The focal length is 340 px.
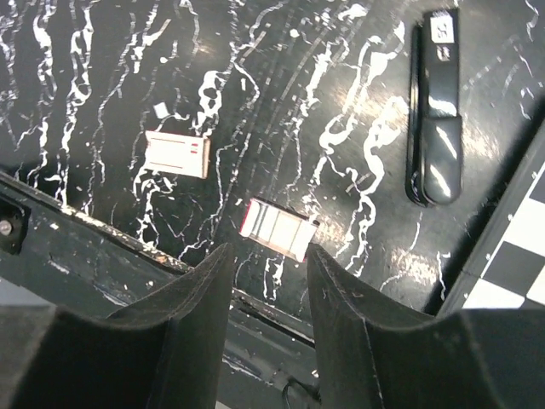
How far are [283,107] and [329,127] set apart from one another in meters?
0.047

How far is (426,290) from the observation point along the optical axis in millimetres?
305

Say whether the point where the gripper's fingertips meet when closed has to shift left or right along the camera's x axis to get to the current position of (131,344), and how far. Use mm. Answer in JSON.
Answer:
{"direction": "left", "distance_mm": 18}

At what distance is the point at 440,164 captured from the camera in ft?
0.760

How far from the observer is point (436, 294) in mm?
303

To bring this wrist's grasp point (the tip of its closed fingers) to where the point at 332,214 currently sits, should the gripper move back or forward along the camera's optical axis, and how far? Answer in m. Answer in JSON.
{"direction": "forward", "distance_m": 0.169}

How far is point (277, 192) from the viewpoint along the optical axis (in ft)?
1.079

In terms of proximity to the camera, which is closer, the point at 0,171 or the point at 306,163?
the point at 306,163

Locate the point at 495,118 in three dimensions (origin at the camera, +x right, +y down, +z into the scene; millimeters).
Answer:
(182, -73, 270)

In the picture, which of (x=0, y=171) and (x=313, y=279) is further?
(x=0, y=171)

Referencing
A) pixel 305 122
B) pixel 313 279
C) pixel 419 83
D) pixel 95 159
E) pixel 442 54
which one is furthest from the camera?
pixel 95 159

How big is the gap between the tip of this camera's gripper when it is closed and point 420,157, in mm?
154

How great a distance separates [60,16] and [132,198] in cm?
21.3

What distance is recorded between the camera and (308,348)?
34.6cm

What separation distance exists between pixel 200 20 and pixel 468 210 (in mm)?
305

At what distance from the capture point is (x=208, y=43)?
0.324 metres

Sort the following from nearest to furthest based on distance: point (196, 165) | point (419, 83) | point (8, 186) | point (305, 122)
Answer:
point (419, 83), point (305, 122), point (196, 165), point (8, 186)

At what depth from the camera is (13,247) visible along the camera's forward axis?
0.430m

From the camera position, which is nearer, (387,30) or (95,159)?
(387,30)

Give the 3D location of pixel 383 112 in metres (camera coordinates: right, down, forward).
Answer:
(0.097, -0.083, 0.292)

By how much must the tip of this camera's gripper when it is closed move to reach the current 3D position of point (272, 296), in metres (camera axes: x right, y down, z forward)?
(0.001, 0.072, 0.199)

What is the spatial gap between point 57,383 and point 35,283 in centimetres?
50.3

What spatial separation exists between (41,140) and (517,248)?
0.503 metres

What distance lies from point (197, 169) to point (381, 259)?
19.8cm

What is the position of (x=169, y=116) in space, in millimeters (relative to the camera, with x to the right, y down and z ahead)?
(-107, -95, 347)

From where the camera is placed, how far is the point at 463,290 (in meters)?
0.277

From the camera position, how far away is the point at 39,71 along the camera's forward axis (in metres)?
0.382
